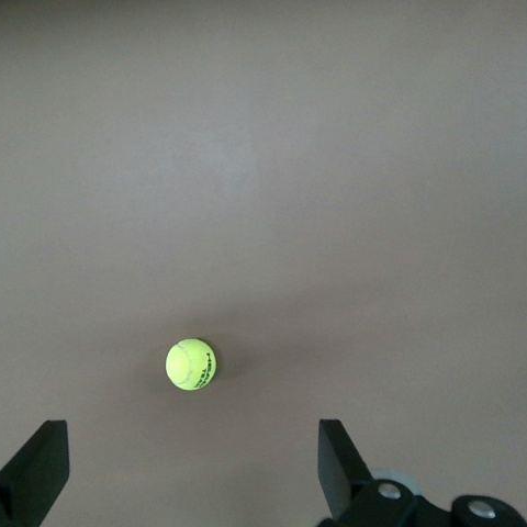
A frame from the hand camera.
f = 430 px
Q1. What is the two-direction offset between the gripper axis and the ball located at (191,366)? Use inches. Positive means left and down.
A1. [1.1, 3.8]

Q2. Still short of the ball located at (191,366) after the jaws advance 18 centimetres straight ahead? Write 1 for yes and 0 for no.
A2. 1

